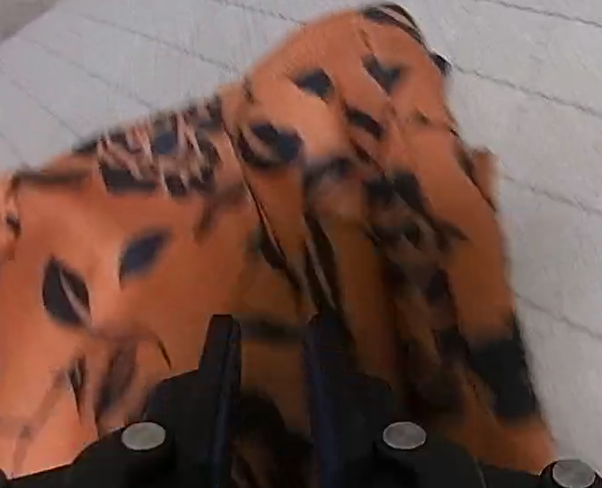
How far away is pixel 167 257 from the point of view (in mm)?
183

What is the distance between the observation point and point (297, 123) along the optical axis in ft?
0.56

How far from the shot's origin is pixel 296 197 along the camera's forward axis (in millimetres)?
165

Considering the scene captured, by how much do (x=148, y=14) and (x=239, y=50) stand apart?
3.75 inches

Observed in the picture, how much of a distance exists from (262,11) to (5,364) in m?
0.20

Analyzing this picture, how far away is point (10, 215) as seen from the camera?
0.23 metres

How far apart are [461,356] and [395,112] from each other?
75 millimetres

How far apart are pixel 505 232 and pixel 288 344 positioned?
78mm

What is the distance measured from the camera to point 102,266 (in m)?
0.19

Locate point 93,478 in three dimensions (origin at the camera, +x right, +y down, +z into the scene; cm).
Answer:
(-2.8, 3.3, 7.0)

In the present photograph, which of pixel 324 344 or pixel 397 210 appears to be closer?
pixel 324 344

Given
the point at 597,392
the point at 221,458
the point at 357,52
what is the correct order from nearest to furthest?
the point at 221,458 < the point at 597,392 < the point at 357,52

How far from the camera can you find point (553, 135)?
0.17 metres

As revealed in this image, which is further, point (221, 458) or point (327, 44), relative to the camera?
point (327, 44)

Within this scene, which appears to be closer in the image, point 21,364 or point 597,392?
point 597,392

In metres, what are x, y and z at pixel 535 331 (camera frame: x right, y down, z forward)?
(0.071, 0.028, 0.159)

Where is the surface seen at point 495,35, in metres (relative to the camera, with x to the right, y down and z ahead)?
(0.075, -0.077, 0.195)

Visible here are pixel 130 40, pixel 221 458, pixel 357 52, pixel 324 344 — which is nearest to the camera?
pixel 221 458

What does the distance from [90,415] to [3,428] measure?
4.5 centimetres

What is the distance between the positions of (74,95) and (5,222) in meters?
0.13

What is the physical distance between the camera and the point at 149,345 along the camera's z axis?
17.3 centimetres

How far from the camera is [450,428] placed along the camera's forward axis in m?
0.13

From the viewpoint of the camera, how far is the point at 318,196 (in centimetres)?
16.1
